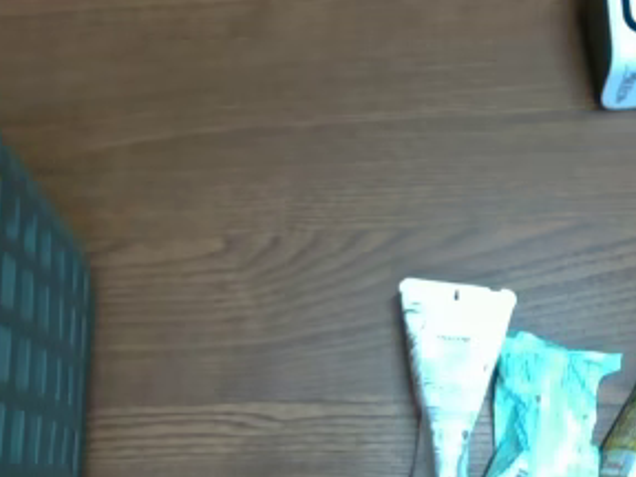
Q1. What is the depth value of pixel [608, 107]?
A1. It's 542 mm away.

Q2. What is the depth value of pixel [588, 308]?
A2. It's 492 mm away.

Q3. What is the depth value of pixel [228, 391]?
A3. It's 495 mm away.

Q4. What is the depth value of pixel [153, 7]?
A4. It's 616 mm away.

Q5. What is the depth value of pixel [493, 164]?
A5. It's 538 mm away.

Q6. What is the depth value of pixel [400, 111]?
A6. It's 560 mm away.

